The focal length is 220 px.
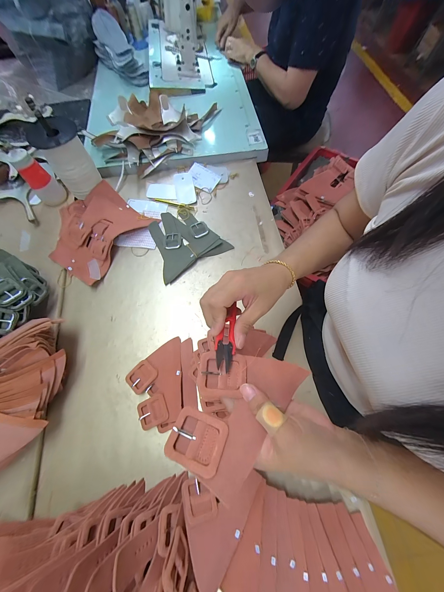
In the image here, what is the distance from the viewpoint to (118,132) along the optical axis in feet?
1.845

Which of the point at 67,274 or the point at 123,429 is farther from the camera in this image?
the point at 67,274

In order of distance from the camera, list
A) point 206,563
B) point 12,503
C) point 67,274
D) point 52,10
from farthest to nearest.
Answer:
point 52,10 > point 67,274 > point 12,503 > point 206,563

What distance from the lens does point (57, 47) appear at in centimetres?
71.3

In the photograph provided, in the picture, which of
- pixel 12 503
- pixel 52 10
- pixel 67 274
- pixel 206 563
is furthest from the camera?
pixel 52 10

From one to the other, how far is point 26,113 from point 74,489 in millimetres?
661

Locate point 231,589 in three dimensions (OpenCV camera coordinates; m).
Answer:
(0.013, 0.379, 0.279)

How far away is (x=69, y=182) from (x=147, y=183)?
0.612ft

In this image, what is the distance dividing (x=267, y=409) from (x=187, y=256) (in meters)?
0.384

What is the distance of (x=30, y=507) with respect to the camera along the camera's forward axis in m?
0.345

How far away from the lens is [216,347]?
242 mm

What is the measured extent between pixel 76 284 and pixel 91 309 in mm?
73

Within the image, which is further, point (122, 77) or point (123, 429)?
point (122, 77)

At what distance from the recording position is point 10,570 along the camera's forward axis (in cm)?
25.6

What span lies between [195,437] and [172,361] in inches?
8.87

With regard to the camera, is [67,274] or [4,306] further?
[67,274]

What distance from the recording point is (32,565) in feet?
0.863

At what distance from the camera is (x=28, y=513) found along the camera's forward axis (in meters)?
0.342

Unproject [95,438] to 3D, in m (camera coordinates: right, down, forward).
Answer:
(-0.226, 0.255, 0.387)

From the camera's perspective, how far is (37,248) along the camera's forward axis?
54.4 cm

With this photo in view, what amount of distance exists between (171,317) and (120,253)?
8.36 inches

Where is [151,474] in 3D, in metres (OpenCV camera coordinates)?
(-0.117, 0.297, 0.359)

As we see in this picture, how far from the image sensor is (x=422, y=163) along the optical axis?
183mm
